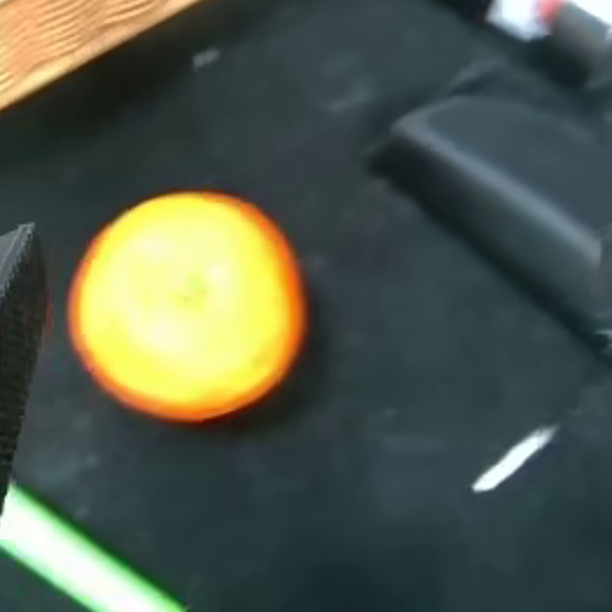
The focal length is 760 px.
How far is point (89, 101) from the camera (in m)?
0.30
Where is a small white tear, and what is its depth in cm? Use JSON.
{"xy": [540, 440], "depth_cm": 28.6}
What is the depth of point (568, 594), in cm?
27.1
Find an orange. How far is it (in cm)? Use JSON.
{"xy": [188, 293], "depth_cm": 23.2}
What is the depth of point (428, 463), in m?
0.28
